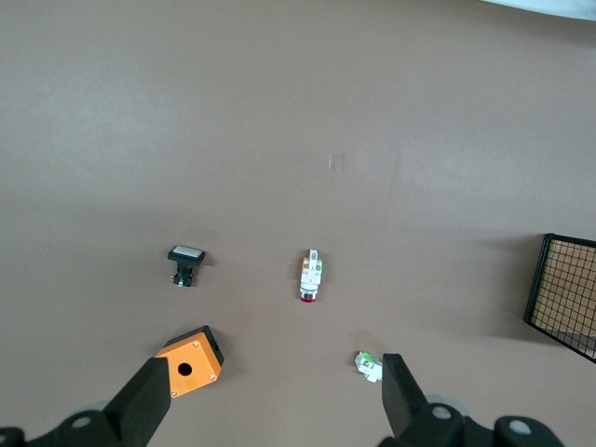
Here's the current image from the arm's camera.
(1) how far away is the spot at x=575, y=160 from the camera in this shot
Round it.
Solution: Approximately 58 centimeters.
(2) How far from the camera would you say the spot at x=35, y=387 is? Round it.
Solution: It's roughly 61 centimeters from the lens.
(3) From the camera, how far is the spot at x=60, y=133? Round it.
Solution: Maybe 56 centimeters.
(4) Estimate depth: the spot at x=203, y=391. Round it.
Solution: Looks like 62 centimeters.
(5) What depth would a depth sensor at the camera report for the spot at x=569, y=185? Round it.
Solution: About 59 centimeters.
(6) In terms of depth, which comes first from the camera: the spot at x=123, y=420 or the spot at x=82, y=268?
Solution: The spot at x=123, y=420, by the look of it.
